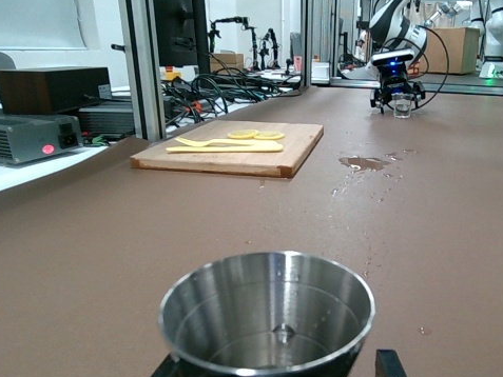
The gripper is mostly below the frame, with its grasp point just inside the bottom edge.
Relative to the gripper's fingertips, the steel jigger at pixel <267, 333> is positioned 0.1 in left, 1.3 in up and 1.9 in back.
